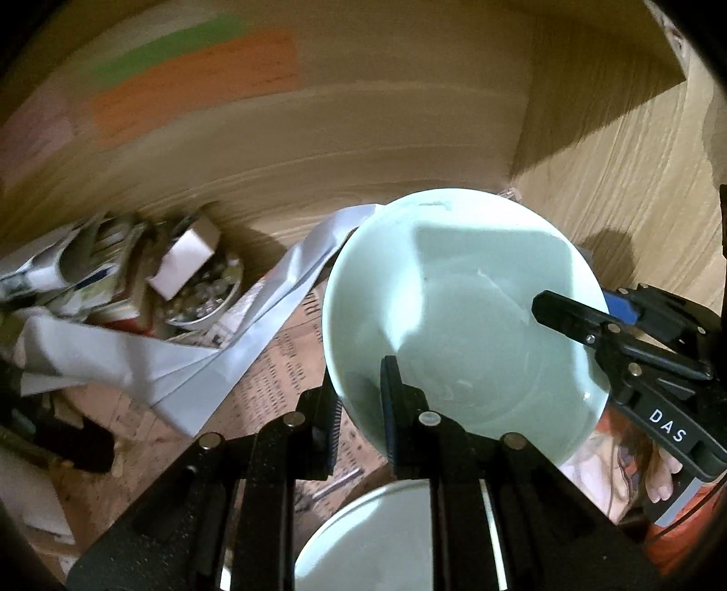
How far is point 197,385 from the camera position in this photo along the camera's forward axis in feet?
0.725

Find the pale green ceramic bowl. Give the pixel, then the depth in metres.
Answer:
(459, 318), 0.154 metres

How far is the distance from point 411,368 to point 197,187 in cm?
26.8

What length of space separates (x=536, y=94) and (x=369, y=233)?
0.371 m

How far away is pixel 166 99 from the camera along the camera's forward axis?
15.9cm

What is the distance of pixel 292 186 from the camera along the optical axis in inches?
11.36

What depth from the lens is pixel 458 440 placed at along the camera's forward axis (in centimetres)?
6.5

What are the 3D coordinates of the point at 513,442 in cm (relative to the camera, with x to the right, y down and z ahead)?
(4.1, 4.1, 6.1)

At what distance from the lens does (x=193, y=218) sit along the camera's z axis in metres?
0.219

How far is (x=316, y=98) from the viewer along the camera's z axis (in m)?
0.223

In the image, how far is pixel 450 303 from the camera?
0.156 m

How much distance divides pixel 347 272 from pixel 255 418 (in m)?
0.174

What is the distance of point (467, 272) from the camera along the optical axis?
0.161 m

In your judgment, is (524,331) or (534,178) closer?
(524,331)

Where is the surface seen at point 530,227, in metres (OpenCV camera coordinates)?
(0.095, -0.037, 0.135)

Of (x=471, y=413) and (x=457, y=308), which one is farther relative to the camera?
(x=457, y=308)

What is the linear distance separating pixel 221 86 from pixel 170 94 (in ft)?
0.168

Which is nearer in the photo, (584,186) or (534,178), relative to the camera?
(584,186)
